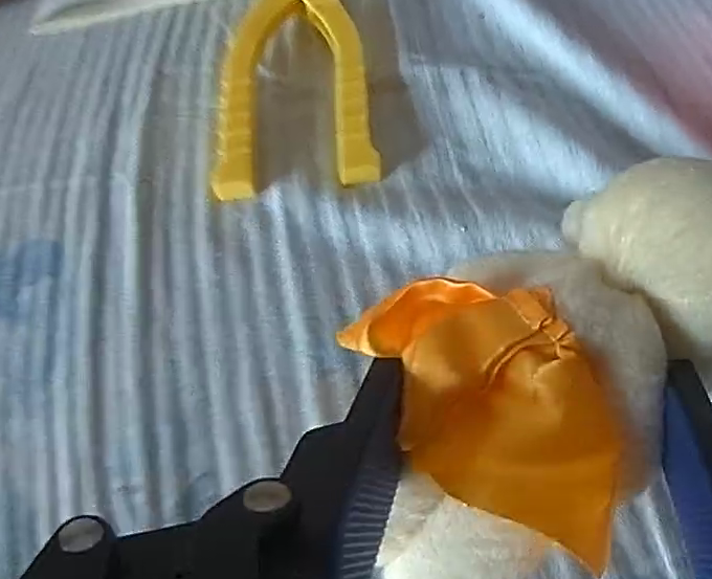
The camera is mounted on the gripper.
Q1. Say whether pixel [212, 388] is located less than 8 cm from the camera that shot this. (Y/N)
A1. N

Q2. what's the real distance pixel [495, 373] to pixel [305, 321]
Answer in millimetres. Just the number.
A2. 82

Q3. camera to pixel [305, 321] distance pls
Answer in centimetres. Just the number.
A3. 18.2

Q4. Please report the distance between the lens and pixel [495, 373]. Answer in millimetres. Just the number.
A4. 110

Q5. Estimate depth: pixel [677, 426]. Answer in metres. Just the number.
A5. 0.095

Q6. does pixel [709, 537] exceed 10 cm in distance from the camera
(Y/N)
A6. N

